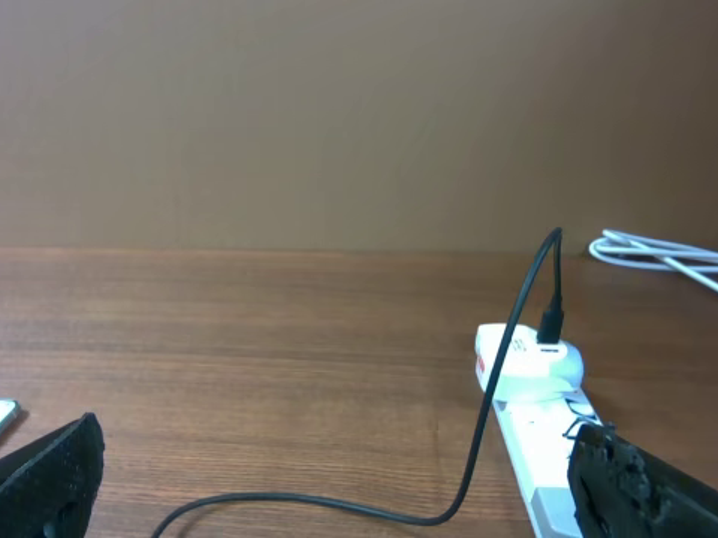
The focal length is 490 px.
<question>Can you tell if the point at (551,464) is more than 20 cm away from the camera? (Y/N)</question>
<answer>Y</answer>
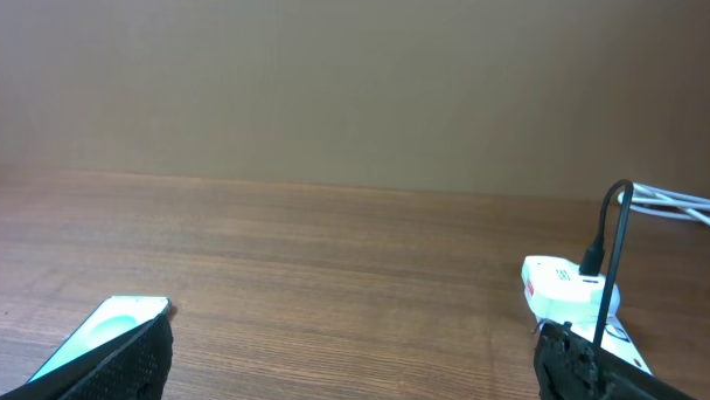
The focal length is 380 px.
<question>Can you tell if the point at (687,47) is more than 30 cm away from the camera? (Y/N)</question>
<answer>Y</answer>
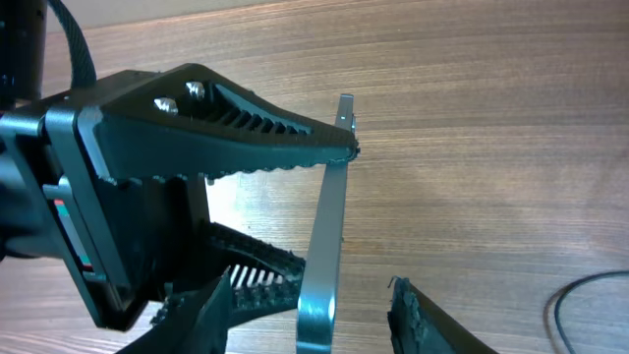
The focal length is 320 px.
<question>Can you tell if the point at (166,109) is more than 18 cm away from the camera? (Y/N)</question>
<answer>N</answer>
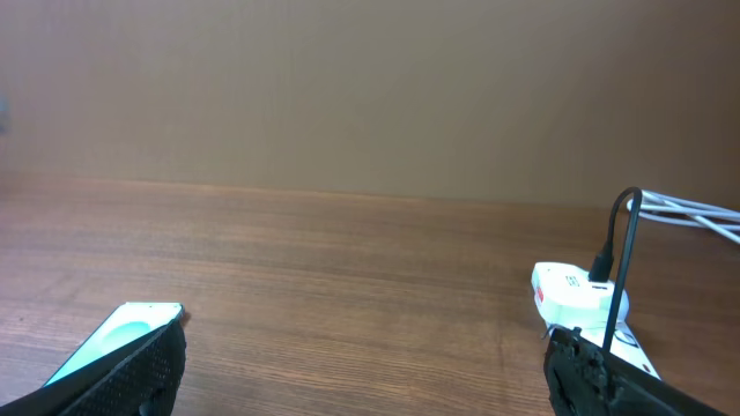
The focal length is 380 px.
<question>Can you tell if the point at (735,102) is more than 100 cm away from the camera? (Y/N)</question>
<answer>N</answer>
